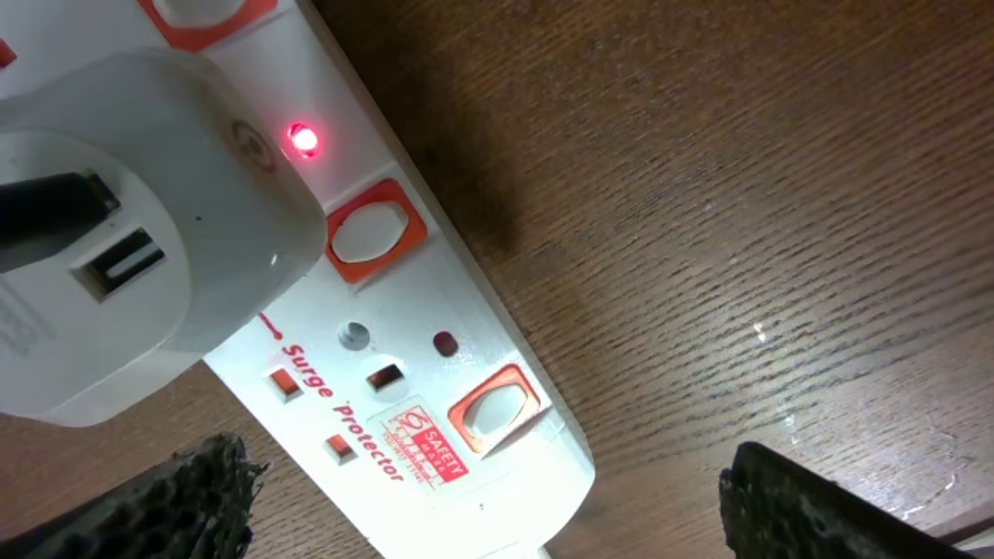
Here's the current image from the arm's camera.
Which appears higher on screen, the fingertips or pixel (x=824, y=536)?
The fingertips.

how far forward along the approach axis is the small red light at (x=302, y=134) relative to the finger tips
~3.4 centimetres.

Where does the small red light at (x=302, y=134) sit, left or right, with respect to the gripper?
Left.

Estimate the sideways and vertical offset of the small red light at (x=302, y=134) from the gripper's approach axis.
3.9 centimetres to the left / 5.5 centimetres up.

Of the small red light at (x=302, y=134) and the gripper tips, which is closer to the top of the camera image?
The small red light at (x=302, y=134).

